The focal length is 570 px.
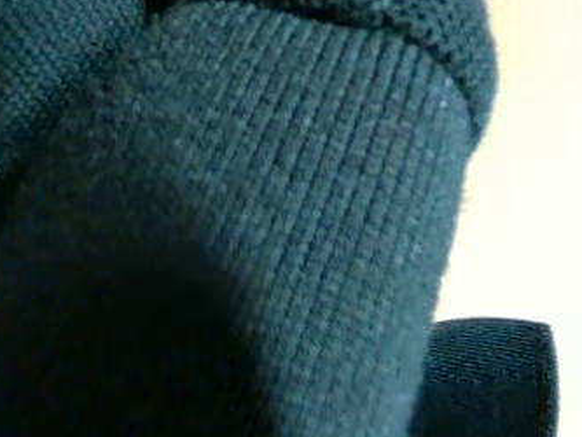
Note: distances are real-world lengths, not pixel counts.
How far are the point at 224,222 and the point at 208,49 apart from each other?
0.025 metres

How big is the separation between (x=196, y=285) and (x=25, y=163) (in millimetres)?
34

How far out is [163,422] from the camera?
0.215ft

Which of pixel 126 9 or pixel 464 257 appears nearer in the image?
pixel 126 9

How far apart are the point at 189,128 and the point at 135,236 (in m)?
0.016

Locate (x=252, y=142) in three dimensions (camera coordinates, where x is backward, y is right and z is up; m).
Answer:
(-0.074, -0.005, 0.010)

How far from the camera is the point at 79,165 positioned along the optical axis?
0.245ft

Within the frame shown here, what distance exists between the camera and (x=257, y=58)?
0.254ft

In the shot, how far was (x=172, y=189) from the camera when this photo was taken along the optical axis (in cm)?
7.1

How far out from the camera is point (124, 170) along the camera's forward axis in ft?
0.239

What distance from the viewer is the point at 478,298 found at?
0.412 meters

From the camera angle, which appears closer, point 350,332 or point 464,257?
point 350,332

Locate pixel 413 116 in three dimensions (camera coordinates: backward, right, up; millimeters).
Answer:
(-80, 17, 14)

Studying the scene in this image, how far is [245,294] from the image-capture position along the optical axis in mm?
69

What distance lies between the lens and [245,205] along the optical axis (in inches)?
2.80

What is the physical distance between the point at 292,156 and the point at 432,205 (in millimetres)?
21

